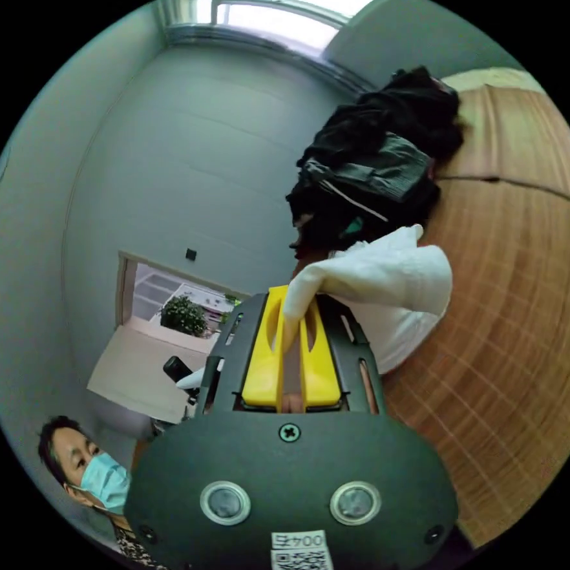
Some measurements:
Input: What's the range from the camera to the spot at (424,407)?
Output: Approximately 28.0 centimetres.
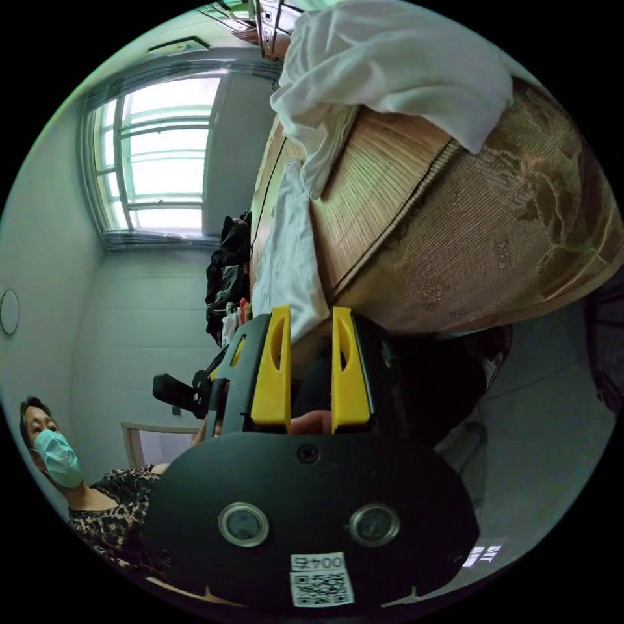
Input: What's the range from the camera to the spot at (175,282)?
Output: Approximately 225.9 centimetres.
